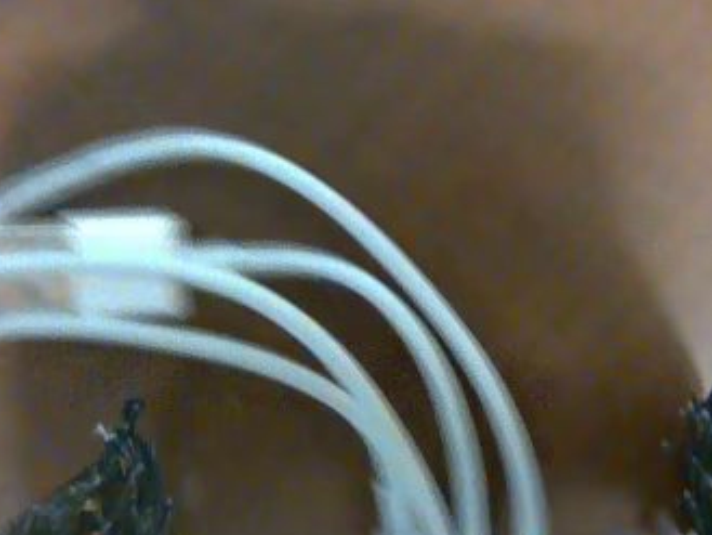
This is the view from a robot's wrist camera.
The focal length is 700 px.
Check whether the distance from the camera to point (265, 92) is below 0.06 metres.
no
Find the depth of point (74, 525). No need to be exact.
0.08 metres
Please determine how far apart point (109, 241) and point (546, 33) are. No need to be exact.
0.07 metres
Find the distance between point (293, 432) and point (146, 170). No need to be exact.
0.04 metres
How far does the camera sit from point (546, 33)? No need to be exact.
0.10 metres
